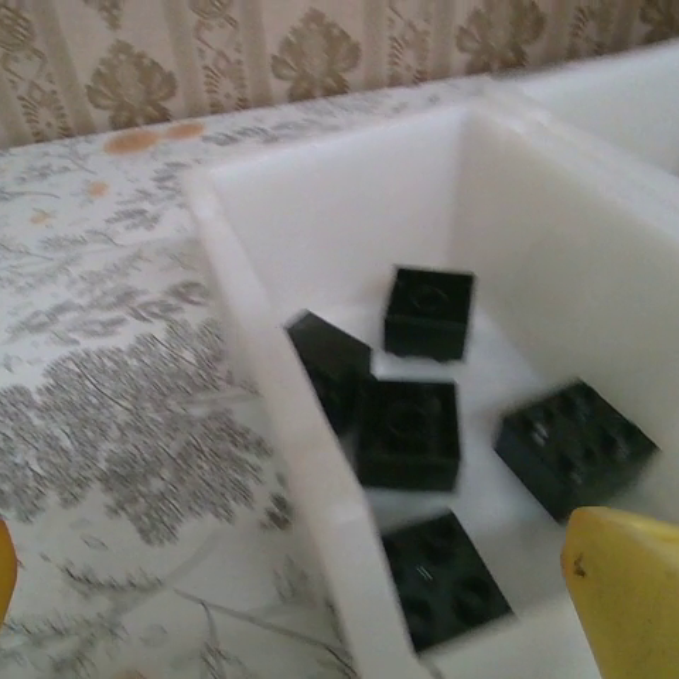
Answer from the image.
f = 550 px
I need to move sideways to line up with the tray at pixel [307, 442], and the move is 0.4 centimetres right.
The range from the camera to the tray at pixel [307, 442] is 10.9 centimetres.
